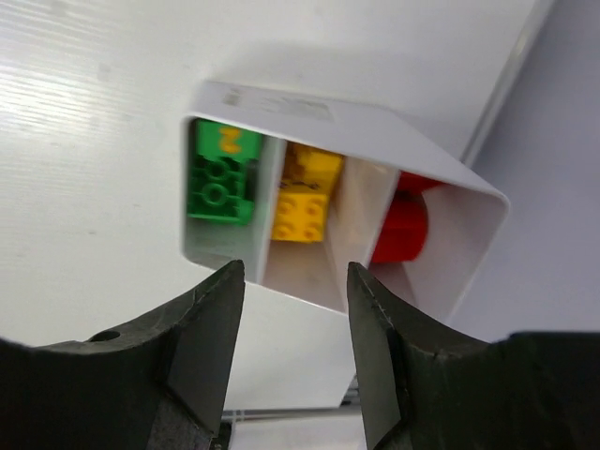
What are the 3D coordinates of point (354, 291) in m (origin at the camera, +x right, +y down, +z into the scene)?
(0.015, 0.022, 0.120)

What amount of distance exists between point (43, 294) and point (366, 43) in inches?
12.65

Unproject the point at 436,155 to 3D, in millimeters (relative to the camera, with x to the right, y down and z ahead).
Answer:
(66, -35, 188)

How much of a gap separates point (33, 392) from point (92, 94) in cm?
23.5

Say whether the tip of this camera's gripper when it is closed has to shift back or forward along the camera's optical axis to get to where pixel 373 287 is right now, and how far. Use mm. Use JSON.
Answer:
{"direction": "back", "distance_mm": 38}

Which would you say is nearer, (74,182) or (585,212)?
(585,212)

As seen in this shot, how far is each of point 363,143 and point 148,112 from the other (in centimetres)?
14.9

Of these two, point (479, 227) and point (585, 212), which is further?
point (585, 212)

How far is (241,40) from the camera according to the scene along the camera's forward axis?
22.6cm

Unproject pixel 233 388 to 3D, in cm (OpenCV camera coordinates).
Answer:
(-8.5, 19.2, 42.4)

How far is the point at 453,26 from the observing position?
24.4 centimetres

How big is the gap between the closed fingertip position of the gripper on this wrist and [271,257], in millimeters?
91

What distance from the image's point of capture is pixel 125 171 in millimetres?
259

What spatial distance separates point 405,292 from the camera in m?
0.228

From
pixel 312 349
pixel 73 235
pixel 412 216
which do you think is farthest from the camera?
pixel 312 349

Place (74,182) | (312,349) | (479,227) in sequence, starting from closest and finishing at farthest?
(479,227) → (74,182) → (312,349)

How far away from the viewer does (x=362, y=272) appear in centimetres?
12.6

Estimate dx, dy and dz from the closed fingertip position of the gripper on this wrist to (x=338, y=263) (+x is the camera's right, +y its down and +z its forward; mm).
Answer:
(25, 7, 79)

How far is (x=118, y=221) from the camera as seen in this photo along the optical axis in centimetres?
28.0

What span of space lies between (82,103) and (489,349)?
26.5cm

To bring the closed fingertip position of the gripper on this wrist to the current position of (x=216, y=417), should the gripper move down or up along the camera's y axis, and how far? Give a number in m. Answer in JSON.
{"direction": "down", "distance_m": 0.038}

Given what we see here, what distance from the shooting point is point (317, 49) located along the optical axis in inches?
9.32

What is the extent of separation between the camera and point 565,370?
32 millimetres

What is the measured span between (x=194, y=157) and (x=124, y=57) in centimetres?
7.8

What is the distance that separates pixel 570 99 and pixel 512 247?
11.3 cm

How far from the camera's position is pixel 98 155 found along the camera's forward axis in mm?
250

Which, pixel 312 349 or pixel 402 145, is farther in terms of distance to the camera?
pixel 312 349
